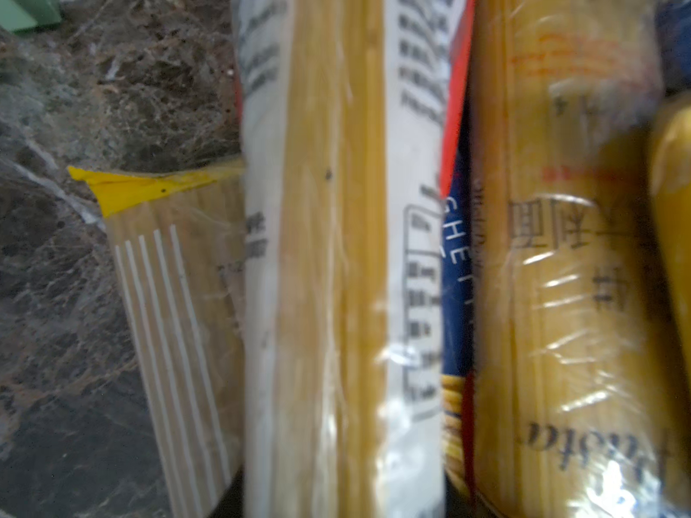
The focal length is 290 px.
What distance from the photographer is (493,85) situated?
0.096 metres

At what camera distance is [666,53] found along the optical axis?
11.1 centimetres

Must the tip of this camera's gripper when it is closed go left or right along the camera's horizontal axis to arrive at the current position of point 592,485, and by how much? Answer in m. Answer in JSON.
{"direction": "right", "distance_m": 0.063}

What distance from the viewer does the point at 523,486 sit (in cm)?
7.9

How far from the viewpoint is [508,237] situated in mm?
87

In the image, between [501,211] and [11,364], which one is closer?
[501,211]

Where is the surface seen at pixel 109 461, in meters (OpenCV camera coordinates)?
(-0.096, 0.077, 0.118)

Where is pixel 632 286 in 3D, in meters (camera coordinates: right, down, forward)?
(0.076, 0.007, 0.079)

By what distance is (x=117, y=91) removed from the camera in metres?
0.130

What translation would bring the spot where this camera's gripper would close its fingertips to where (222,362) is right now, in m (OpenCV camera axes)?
(-0.039, -0.016, 0.003)

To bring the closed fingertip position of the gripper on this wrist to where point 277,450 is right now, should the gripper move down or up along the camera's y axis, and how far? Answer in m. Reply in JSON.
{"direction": "up", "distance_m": 0.019}

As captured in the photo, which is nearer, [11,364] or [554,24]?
[554,24]

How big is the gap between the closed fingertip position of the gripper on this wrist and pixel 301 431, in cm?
5.3

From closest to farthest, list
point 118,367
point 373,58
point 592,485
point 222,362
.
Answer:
point 373,58 < point 592,485 < point 222,362 < point 118,367

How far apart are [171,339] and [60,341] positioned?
0.064 metres

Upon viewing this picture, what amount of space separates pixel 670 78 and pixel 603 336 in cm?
10.6

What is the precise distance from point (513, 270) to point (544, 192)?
2.3 centimetres

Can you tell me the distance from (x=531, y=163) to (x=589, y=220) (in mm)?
22

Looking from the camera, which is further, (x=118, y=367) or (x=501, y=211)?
(x=118, y=367)

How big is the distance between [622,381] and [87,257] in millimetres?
190

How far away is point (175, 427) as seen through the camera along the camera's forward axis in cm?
9.6

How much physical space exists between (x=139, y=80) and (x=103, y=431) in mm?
144

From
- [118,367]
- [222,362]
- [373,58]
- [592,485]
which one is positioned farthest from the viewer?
[118,367]

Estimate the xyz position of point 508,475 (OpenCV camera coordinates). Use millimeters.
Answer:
(44, 54, 81)

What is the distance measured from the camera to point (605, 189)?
0.083m

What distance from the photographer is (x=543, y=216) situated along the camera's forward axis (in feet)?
0.276

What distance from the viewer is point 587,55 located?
0.299 feet
